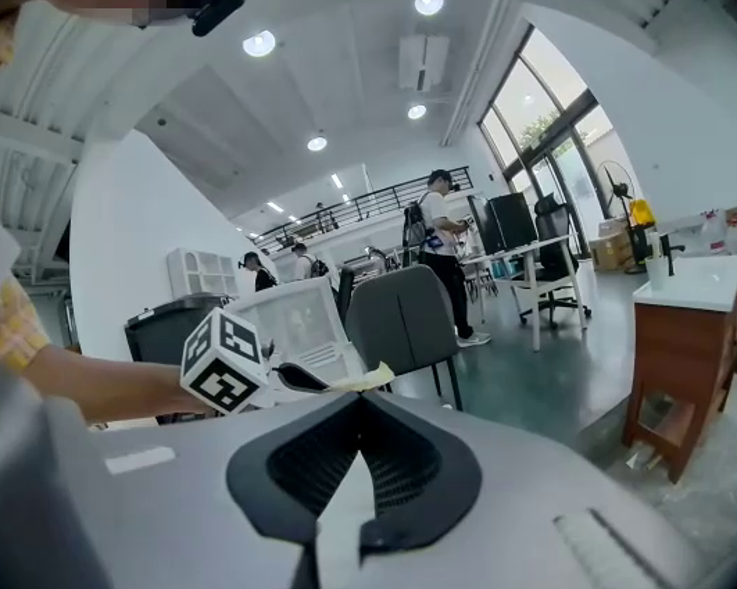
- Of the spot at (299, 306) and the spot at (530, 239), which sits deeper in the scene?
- the spot at (530, 239)
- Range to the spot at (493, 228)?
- 149 centimeters
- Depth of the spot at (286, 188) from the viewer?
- 551 centimeters
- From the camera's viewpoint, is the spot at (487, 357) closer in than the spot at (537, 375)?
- no
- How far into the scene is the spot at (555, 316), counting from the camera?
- 157 centimeters
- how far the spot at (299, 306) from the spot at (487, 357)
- 143 centimeters
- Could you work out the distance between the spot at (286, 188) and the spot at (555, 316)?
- 662 centimeters
